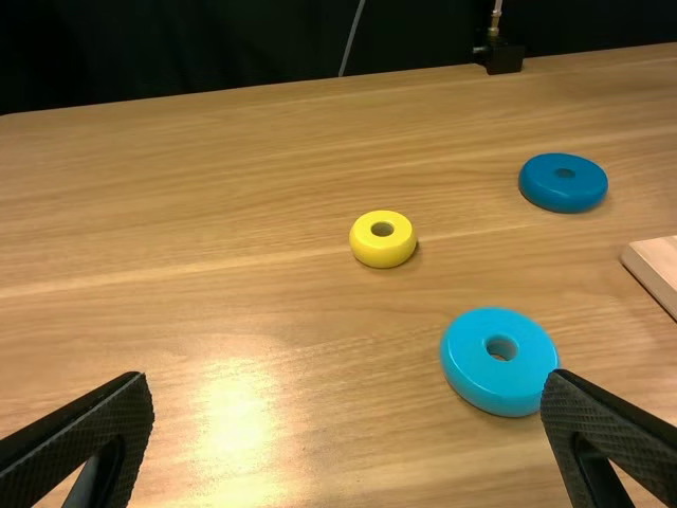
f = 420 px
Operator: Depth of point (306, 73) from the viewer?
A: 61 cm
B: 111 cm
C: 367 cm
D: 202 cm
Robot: A
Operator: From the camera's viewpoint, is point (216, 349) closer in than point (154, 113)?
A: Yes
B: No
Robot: A
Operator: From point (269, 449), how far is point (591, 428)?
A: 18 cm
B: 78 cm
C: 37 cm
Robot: A
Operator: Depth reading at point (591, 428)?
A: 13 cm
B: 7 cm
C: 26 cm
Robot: B
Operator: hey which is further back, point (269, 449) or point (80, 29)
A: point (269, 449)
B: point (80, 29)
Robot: B
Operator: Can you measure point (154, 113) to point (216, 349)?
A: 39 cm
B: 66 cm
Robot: A
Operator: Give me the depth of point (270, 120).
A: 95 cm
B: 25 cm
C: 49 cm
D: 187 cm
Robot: C
